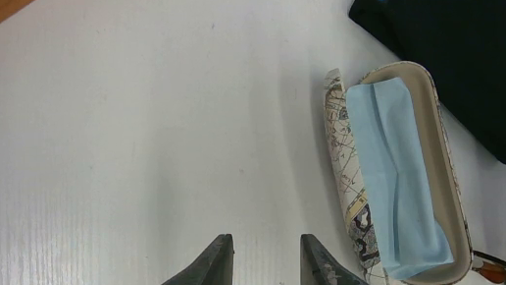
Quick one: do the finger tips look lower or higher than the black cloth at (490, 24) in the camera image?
In the camera image, the finger tips appear lower than the black cloth at (490, 24).

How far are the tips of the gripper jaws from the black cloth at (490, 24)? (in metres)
The fingertips are 0.306m from the black cloth at (490, 24).

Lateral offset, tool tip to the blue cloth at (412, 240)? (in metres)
For the blue cloth at (412, 240): 0.097m right.

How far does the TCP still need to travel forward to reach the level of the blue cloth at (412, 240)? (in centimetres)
5.6cm forward.

